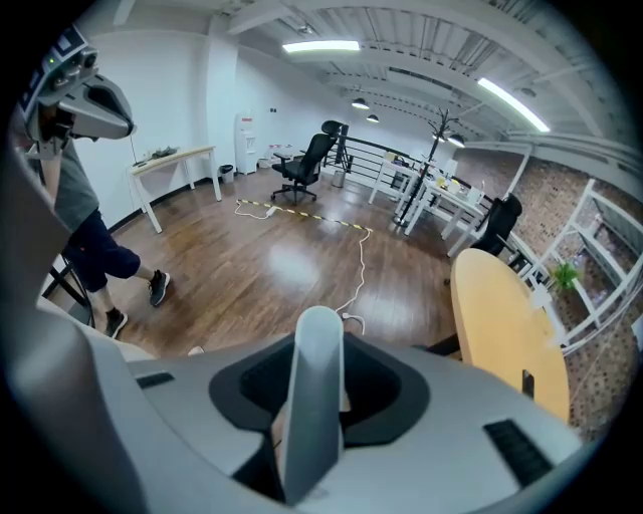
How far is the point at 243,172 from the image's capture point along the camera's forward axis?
269.3cm

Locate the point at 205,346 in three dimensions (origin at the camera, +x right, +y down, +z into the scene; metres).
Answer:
(-0.683, 0.550, 0.677)

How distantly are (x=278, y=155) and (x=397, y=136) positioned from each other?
5.739 m

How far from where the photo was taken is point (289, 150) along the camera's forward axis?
11.388 ft

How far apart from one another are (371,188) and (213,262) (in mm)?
3391

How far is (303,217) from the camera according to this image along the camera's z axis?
1.810 metres

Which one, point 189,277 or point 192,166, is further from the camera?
point 192,166

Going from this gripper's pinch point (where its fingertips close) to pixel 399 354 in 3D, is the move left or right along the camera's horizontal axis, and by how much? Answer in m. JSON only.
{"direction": "right", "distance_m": 0.052}

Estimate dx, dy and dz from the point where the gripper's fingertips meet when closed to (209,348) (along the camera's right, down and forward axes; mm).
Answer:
(-645, 503, 569)

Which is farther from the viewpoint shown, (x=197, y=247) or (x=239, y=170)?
(x=239, y=170)

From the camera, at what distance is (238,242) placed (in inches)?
52.31

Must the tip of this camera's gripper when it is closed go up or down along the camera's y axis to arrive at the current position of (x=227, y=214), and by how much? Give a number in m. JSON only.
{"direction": "up", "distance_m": 0.541}

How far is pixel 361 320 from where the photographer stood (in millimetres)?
987

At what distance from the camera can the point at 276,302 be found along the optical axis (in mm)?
986

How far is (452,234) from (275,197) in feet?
10.893

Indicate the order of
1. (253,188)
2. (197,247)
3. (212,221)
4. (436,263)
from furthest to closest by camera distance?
(253,188)
(436,263)
(212,221)
(197,247)

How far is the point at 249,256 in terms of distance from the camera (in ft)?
4.042

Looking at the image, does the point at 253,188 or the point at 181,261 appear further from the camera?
the point at 253,188

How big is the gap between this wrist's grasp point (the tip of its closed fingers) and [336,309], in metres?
0.982

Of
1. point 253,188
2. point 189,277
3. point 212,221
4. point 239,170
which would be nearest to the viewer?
point 189,277

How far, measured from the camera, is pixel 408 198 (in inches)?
108.86

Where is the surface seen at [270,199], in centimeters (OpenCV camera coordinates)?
(-71.5, -79.4, 202.7)

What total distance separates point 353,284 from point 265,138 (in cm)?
374.8

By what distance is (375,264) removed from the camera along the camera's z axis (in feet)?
4.645

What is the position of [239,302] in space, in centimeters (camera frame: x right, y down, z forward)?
(-55.4, 33.1, 93.0)

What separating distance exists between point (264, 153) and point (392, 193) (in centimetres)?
316.1

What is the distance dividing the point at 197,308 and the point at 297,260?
857 mm
